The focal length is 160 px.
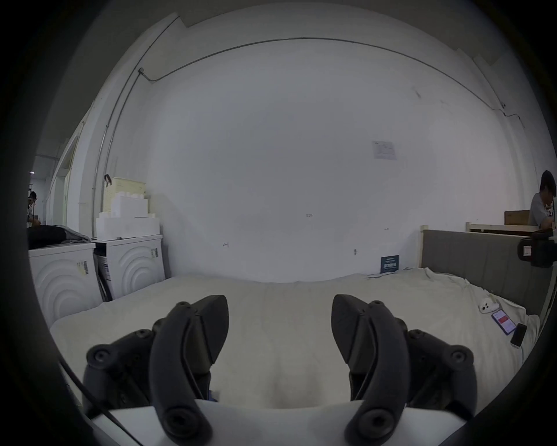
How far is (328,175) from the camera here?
1.140m

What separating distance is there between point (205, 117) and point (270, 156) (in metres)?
0.814

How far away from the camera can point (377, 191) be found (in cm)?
109.7

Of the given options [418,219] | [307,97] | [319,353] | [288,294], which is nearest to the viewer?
[319,353]

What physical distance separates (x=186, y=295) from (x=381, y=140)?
1798 millimetres

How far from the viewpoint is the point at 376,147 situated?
108.6cm

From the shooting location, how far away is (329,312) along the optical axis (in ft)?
2.113

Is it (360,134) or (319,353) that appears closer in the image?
(319,353)

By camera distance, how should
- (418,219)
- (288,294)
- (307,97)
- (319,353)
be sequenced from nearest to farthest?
(319,353) < (288,294) < (418,219) < (307,97)

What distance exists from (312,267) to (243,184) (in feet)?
2.627

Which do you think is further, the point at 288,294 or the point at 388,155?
the point at 388,155

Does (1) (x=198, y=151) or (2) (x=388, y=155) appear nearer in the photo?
(2) (x=388, y=155)

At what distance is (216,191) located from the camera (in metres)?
1.240

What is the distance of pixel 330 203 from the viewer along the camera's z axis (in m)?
1.142

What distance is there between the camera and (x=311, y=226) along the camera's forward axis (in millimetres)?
1158

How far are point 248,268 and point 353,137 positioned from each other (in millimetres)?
1321

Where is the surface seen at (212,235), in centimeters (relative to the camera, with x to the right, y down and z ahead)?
(-53.3, 9.9, 124.8)

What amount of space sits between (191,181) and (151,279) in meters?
0.892

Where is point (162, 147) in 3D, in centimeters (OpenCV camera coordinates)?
(-120.8, -78.7, 131.5)

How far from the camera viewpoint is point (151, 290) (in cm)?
78.5

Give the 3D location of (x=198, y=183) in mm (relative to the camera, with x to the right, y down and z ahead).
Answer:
(-684, -343, 1260)

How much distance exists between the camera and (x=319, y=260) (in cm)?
115.1

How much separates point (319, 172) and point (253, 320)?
1.030m
